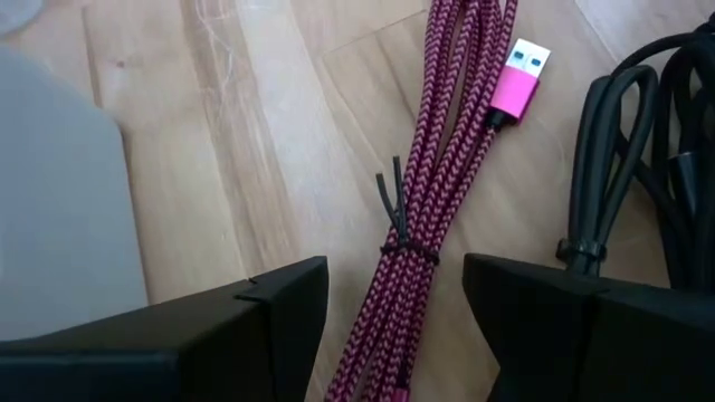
(1) is the spot at (x=178, y=260) behind the spot at (x=697, y=231) depth-wise
Return a boolean.
Solution: true
(2) The spot at (x=512, y=375) — depth?
Solution: roughly 8.2 cm
(3) The spot at (x=213, y=206) is how far from the camera?
Solution: roughly 13.3 cm
(4) The spot at (x=255, y=124) — depth?
Solution: roughly 13.8 cm
(5) dist the spot at (x=213, y=206) to the spot at (x=445, y=35)?
Solution: roughly 10.3 cm
(6) Estimate the camera's range to the spot at (x=372, y=146).
Solution: roughly 13.2 cm
(7) what depth is the spot at (x=445, y=35) at
Solution: roughly 12.6 cm
